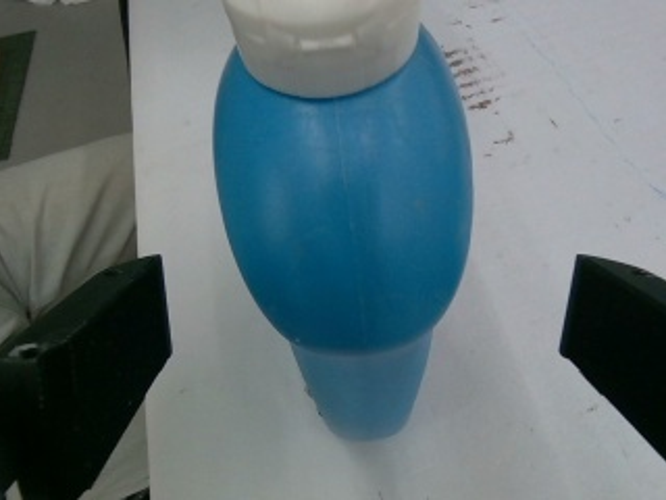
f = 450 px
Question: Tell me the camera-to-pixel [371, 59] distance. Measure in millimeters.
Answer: About 70 millimeters.

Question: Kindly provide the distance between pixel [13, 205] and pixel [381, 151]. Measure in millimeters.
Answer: About 504 millimeters.

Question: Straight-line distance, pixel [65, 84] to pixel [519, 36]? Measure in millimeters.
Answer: About 1456 millimeters.

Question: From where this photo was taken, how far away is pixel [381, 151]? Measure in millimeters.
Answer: About 77 millimeters.

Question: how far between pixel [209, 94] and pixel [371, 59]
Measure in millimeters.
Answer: About 298 millimeters.

